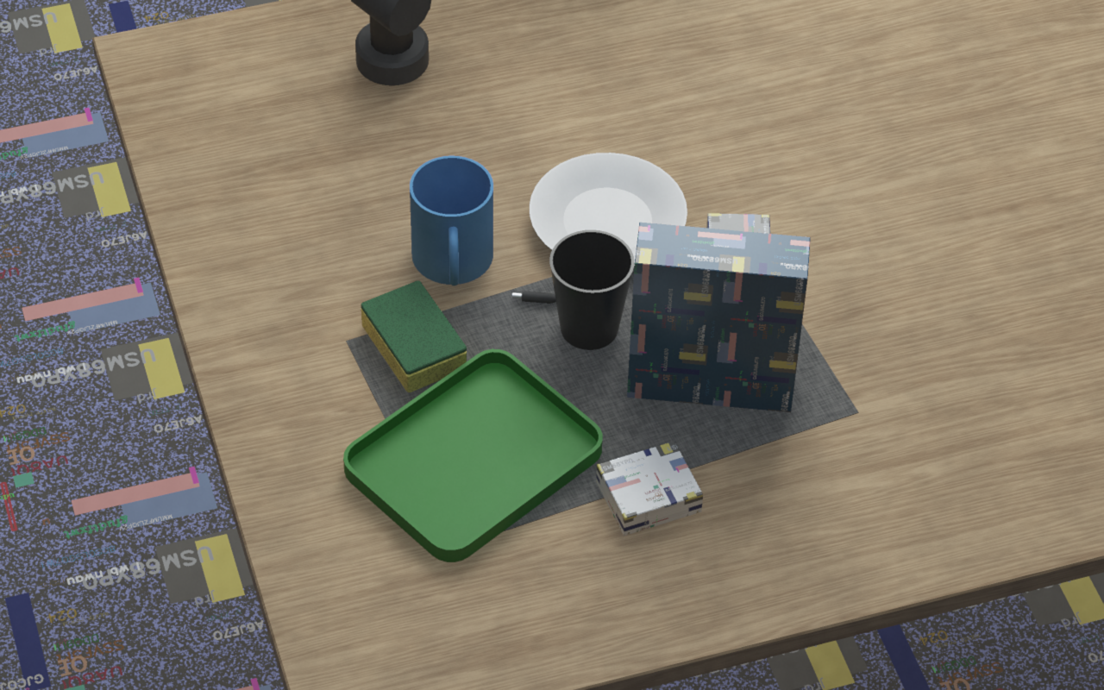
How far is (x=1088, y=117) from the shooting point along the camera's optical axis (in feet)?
10.642

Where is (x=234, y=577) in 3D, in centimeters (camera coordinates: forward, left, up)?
(376.4, 41.4, -30.3)

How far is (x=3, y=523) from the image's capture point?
3815 mm

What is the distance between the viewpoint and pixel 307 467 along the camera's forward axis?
290.3 cm

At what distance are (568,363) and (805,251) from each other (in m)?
0.308

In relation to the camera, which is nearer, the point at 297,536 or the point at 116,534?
the point at 297,536

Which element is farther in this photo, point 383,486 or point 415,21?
point 415,21

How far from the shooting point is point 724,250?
2.823 metres

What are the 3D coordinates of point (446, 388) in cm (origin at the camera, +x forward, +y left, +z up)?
(296.2, 10.8, -4.5)

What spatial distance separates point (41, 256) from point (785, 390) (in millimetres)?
1542

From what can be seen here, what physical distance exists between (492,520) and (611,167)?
0.491 m

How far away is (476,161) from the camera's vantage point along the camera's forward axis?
3.037 meters

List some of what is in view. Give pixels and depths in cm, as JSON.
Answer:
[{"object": "box", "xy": [717, 316], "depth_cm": 285.7}]

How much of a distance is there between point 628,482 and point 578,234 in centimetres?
27.9

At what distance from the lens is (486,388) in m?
2.969

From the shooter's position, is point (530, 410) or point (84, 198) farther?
point (84, 198)

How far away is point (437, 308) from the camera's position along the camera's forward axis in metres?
2.995

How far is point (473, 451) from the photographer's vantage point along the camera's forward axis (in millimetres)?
2915
